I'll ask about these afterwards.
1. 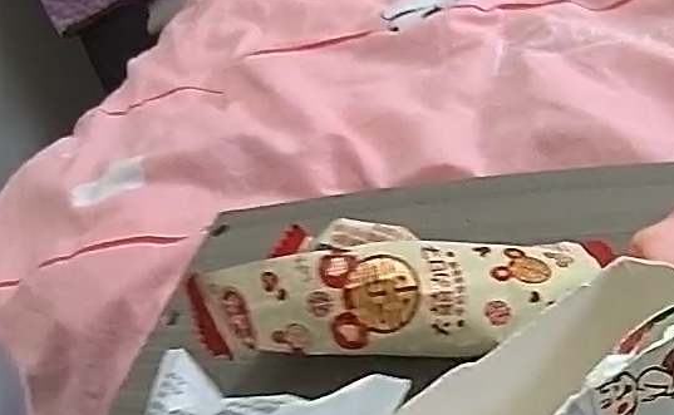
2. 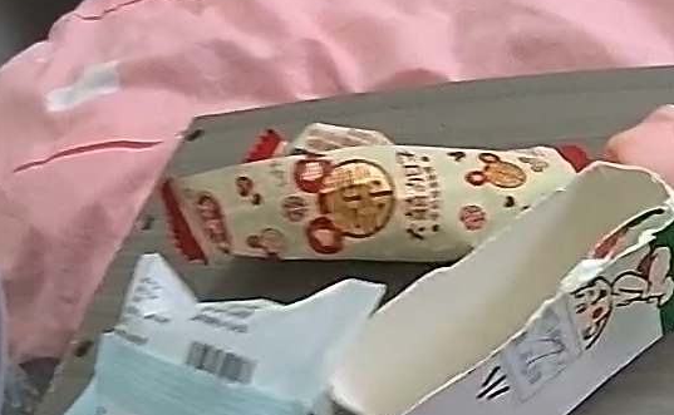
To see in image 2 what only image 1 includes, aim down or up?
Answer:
up
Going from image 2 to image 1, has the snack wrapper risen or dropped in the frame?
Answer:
dropped
